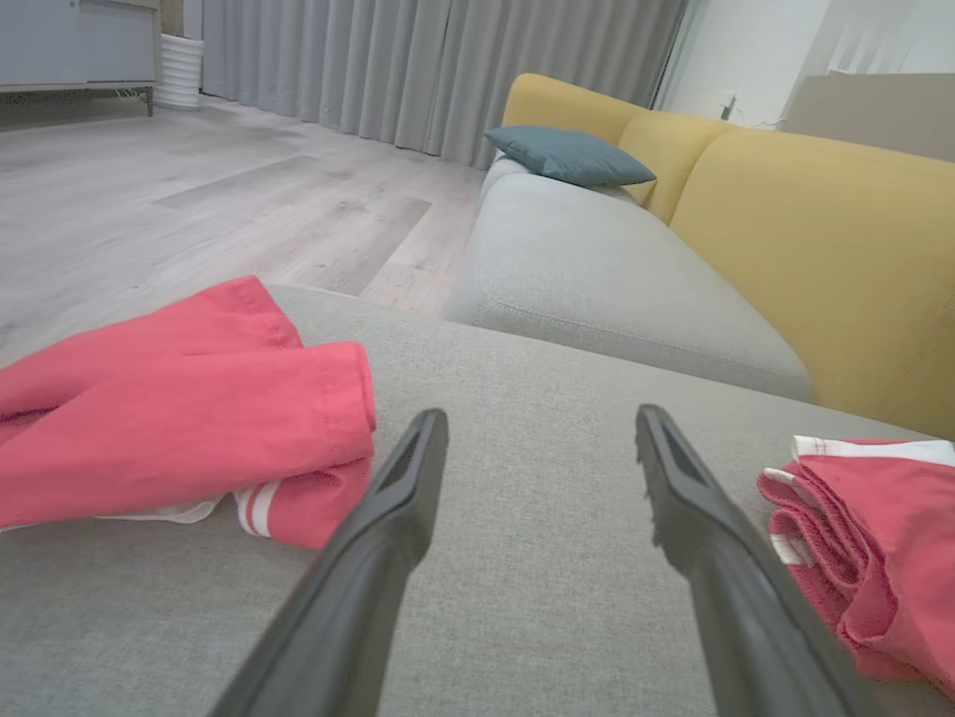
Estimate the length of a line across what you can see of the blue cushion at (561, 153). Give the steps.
True size ≈ 64.0 cm
Opposite edges: (485, 132), (654, 180)
Size in the image = √((654 - 485)² + (180 - 132)²) = 176 px
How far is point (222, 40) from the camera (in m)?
3.052
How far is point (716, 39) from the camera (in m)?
2.413
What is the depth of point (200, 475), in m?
0.186
